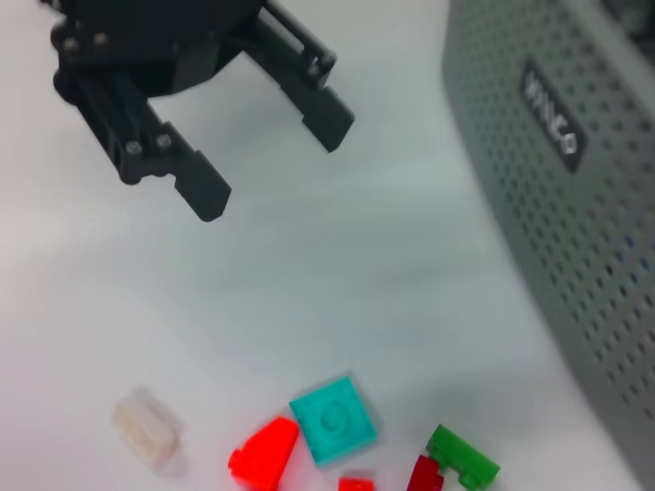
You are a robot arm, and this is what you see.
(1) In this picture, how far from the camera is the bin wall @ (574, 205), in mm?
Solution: Around 259 millimeters.
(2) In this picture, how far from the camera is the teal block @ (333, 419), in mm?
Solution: Around 285 millimeters.
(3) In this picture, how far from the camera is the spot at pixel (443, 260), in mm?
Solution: Around 340 millimeters.
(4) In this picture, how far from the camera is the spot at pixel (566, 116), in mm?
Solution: Around 248 millimeters.
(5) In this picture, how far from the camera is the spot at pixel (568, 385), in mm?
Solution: Around 301 millimeters.
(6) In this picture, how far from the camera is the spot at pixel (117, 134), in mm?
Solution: Around 195 millimeters.
